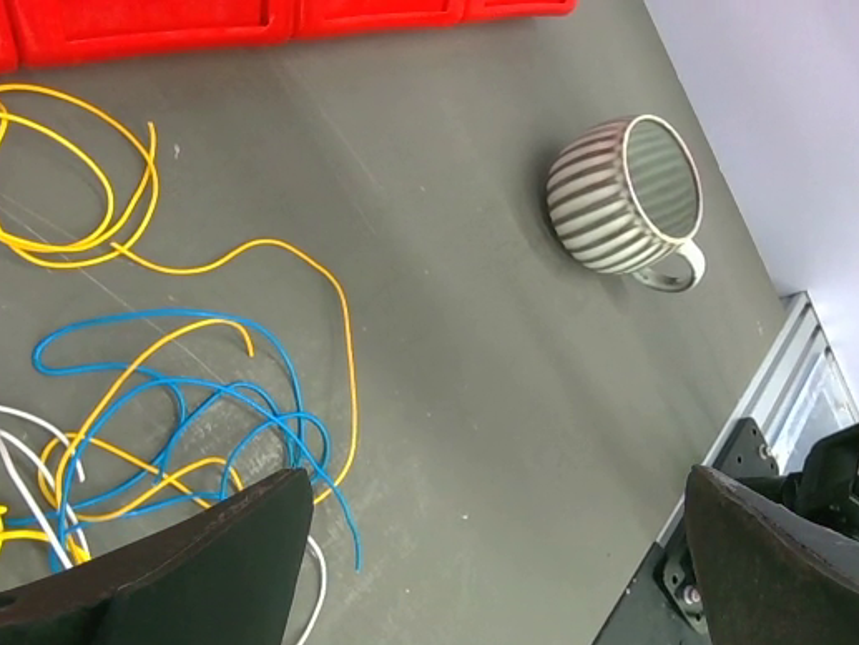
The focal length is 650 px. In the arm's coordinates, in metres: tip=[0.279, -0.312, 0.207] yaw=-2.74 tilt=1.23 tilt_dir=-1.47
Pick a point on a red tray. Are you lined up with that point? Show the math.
Red tray: at (57, 32)
Going straight down, the gripper lands at: (229, 523)
Offset right in the image ~ -0.096 m
Offset up in the image ~ 0.176 m
Image right, in the arm's axes = (cos(yaw), sin(yaw)) = (cos(-2.74), sin(-2.74)) = (-0.920, -0.391)
Image up, in the arm's axes = (-sin(yaw), cos(yaw)) = (0.391, -0.920)
Move = offset right * image right + offset up * image up = -0.096 * (-0.920, -0.391) + 0.176 * (0.391, -0.920) = (0.157, -0.124) m
Goal = tip + move = (0.279, -0.312) + (0.157, -0.124) = (0.436, -0.436) m
Distance to move = sqrt(0.157**2 + (-0.124)**2) = 0.200 m
Lined up (within 0.02 m)? 0.200 >= 0.02, so no
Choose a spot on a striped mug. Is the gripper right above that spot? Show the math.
Striped mug: at (622, 187)
Going straight down, the gripper lands at: (229, 523)
Offset right in the image ~ 0.193 m
Offset up in the image ~ 0.208 m
Image right, in the arm's axes = (cos(yaw), sin(yaw)) = (cos(-2.74), sin(-2.74)) = (-0.920, -0.391)
Image up, in the arm's axes = (-sin(yaw), cos(yaw)) = (0.391, -0.920)
Move = offset right * image right + offset up * image up = 0.193 * (-0.920, -0.391) + 0.208 * (0.391, -0.920) = (-0.096, -0.267) m
Goal = tip + move = (0.279, -0.312) + (-0.096, -0.267) = (0.183, -0.579) m
Distance to move = sqrt((-0.096)**2 + (-0.267)**2) = 0.284 m
Lined up (within 0.02 m)? 0.284 >= 0.02, so no
